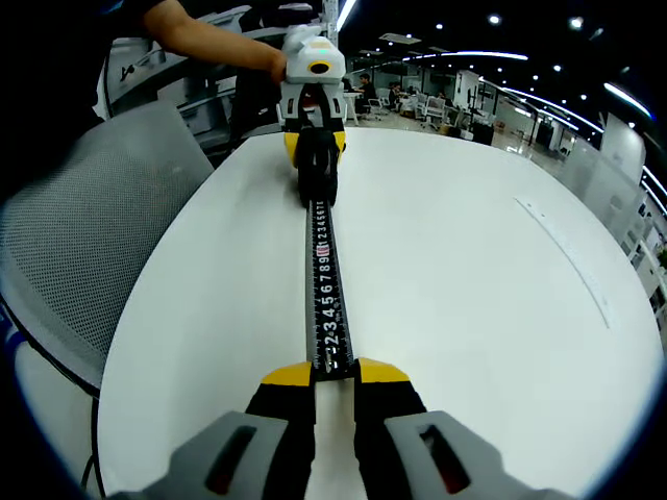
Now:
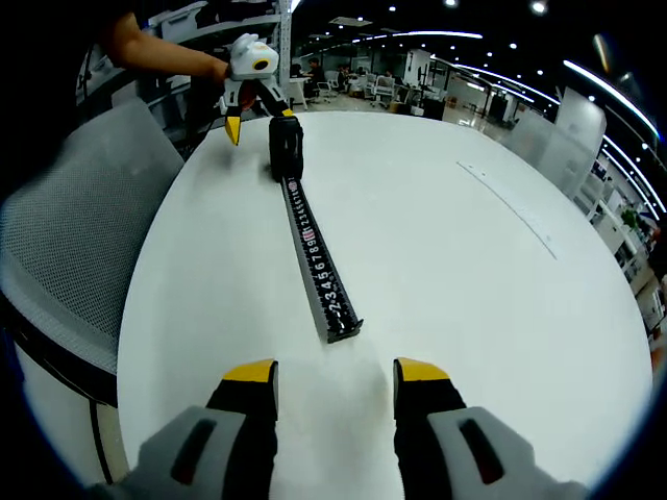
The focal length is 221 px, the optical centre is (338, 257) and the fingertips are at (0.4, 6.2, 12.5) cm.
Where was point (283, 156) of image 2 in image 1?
[312, 176]
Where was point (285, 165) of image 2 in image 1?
[313, 186]
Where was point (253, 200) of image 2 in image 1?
[277, 218]
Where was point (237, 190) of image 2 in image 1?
[261, 206]
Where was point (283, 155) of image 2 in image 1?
[313, 174]
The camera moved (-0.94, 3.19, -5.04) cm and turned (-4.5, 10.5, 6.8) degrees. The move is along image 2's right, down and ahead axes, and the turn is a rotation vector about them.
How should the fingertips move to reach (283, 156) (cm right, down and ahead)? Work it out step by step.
In image 1: (312, 176)
Lens distortion: too large to triangulate
Depth ≈ 26.6 cm
Right of the camera ≈ -7.2 cm
Down from the camera ≈ -13.4 cm
Offset = (right, down, depth) − fingertips = (-7.2, -13.4, 26.6) − (0.4, 6.2, 12.5) = (-7.6, -19.6, 14.1) cm
Would the fingertips close on that exact spot? no
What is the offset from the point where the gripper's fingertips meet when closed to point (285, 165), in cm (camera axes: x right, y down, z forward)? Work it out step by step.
In image 1: (313, 186)
Lens distortion: too large to triangulate
Depth ≈ 27.2 cm
Right of the camera ≈ -7.2 cm
Down from the camera ≈ -12.4 cm
Offset = (right, down, depth) − fingertips = (-7.2, -12.4, 27.2) − (0.4, 6.2, 12.5) = (-7.6, -18.6, 14.7) cm
Would the fingertips close on that exact spot? no
